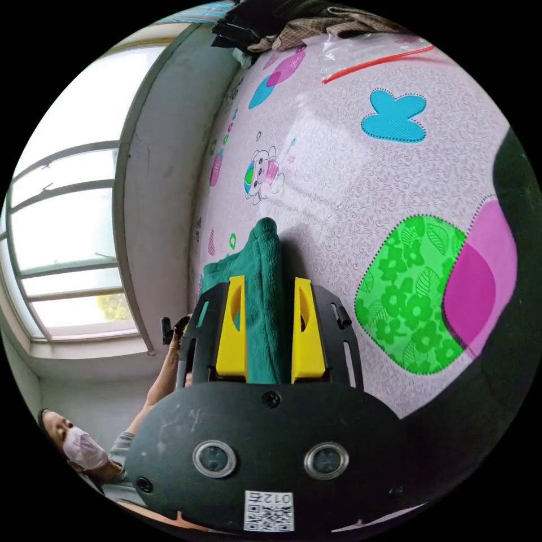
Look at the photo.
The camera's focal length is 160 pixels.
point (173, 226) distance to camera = 30 inches
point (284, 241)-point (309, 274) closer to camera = point (309, 274)
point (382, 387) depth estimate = 5 inches
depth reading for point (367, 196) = 5 inches
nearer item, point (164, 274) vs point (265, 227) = point (265, 227)
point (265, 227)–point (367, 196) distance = 5 inches
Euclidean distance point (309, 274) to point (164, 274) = 40 inches
